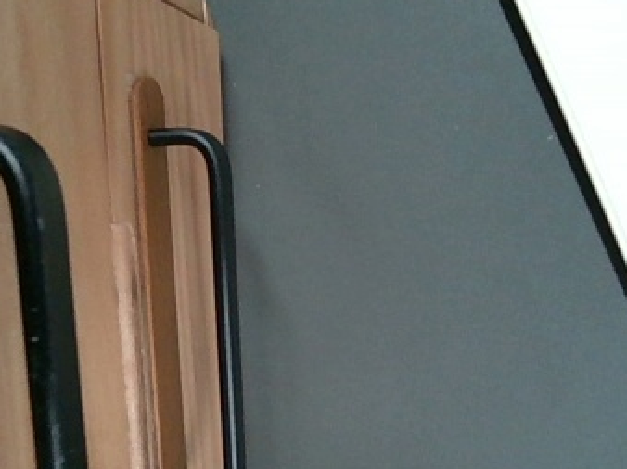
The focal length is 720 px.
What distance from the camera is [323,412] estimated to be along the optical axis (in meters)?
0.433

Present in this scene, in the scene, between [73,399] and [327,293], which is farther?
[327,293]

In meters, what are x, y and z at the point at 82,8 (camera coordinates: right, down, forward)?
(-0.079, -0.078, 0.241)

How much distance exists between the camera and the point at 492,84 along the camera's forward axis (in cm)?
39.5

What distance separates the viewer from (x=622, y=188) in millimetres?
391

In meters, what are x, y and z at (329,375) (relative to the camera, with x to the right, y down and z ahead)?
(0.009, 0.085, 0.430)

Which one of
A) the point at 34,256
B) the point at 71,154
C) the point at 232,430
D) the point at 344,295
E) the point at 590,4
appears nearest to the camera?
the point at 34,256

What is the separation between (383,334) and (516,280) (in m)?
0.078

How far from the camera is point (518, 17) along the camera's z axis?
0.388m

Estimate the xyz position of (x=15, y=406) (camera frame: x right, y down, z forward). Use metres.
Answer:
(-0.080, 0.047, 0.182)

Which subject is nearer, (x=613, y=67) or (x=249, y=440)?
(x=613, y=67)

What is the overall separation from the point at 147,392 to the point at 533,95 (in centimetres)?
25.0

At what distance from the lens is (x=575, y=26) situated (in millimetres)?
384

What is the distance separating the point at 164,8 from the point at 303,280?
6.99 inches

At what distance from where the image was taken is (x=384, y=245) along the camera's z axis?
41.5 cm

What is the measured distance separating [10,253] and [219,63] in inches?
10.12

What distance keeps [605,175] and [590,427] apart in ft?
0.451

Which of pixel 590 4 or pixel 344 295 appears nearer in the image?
pixel 590 4

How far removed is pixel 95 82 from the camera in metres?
0.249

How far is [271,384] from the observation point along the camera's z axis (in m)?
0.437

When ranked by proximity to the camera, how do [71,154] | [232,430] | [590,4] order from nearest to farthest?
1. [71,154]
2. [232,430]
3. [590,4]

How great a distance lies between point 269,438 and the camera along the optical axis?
0.442m

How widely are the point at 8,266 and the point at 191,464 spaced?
7.10 inches
